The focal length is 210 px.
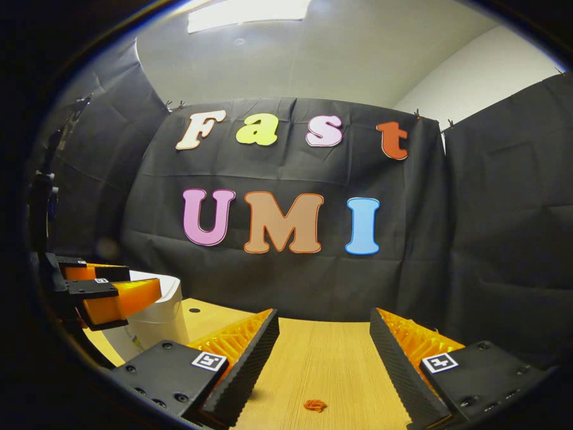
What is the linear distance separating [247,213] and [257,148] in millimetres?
411

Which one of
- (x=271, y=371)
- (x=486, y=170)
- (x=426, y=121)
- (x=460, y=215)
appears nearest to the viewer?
(x=271, y=371)

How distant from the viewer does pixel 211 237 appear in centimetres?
99.1

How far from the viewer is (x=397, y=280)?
85.7 cm

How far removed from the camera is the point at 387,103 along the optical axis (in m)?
2.331

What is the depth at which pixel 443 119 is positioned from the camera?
1.186 m

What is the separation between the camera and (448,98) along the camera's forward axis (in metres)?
1.119

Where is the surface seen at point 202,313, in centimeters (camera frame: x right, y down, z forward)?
(-41.8, 49.1, 80.6)

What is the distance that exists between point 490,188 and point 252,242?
4.045 feet

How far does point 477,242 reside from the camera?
2.267ft

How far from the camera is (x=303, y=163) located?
103.8 centimetres

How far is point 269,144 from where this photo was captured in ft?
3.574

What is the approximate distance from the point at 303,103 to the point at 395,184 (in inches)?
31.86

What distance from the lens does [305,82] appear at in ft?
6.578

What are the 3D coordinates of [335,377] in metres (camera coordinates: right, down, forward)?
(0.107, 0.502, 0.387)

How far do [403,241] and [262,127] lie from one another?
1.055 meters

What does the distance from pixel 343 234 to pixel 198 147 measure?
1007mm

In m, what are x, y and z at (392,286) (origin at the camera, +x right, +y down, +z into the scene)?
(0.506, 0.386, 0.852)

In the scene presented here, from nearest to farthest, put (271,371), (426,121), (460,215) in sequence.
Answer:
(271,371), (460,215), (426,121)

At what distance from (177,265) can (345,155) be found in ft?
3.626

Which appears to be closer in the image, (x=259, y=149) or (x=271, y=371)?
(x=271, y=371)

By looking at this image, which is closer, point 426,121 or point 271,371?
point 271,371

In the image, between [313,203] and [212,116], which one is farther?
[212,116]
